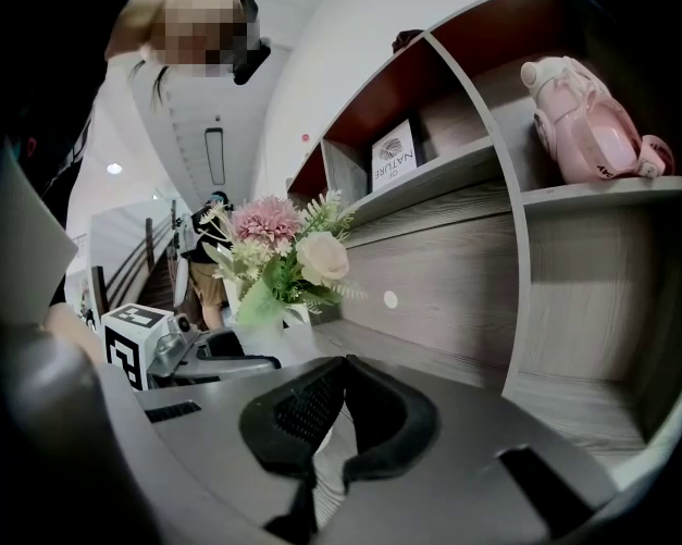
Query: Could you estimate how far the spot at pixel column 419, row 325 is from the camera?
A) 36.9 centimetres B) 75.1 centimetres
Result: A) 36.9 centimetres
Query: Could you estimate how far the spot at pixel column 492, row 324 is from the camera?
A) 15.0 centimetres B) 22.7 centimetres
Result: B) 22.7 centimetres
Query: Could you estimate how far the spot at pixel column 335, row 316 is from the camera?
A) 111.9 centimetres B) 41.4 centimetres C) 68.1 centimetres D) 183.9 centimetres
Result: C) 68.1 centimetres
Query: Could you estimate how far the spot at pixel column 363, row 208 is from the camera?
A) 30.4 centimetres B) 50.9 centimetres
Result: A) 30.4 centimetres
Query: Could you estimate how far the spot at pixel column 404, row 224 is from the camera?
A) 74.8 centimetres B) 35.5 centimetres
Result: B) 35.5 centimetres
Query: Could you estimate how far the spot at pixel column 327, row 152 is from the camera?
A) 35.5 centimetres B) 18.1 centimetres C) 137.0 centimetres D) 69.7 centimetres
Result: A) 35.5 centimetres
